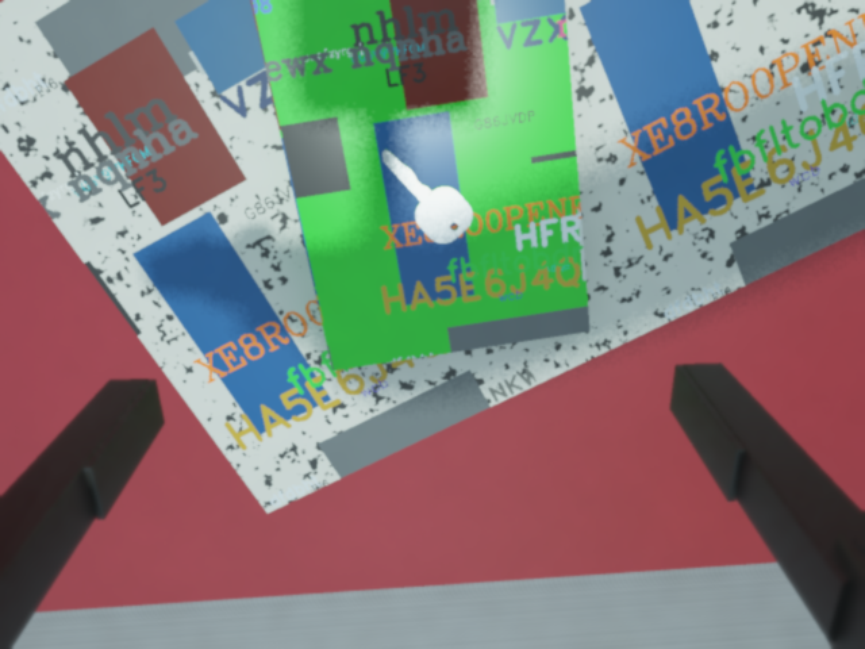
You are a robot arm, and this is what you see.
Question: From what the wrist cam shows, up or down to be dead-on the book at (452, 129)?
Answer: up

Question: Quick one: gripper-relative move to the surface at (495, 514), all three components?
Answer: 4.4 cm to the right / 19.9 cm down / 20.5 cm forward

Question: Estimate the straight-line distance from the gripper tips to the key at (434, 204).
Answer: approx. 19.1 cm

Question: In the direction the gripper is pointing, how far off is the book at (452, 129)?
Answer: approx. 19.7 cm

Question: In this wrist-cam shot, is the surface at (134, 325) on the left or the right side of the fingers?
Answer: left

